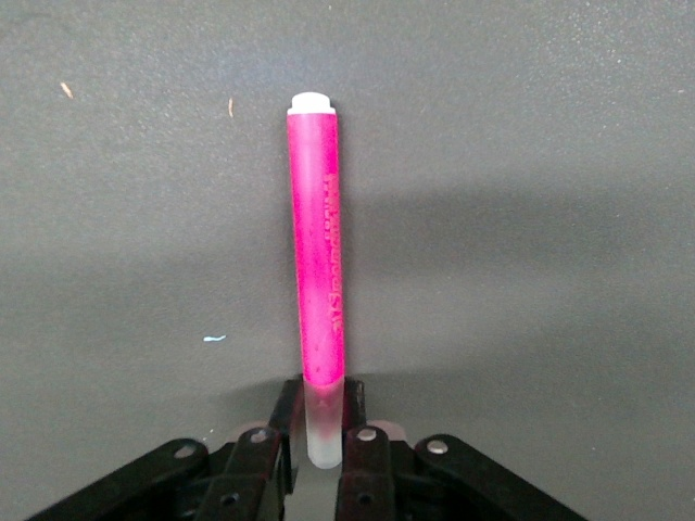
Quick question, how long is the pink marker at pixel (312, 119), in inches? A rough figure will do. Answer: approximately 5in
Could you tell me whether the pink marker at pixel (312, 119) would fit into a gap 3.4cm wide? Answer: yes
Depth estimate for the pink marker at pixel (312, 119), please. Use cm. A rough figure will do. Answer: approximately 13cm
